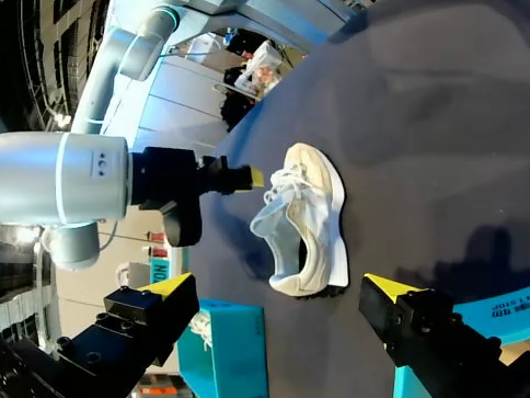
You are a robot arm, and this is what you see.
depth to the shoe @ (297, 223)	33.6 cm
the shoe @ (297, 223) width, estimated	14.5 cm
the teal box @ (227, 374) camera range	39.0 cm
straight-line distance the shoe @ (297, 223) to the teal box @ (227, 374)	39.5 cm
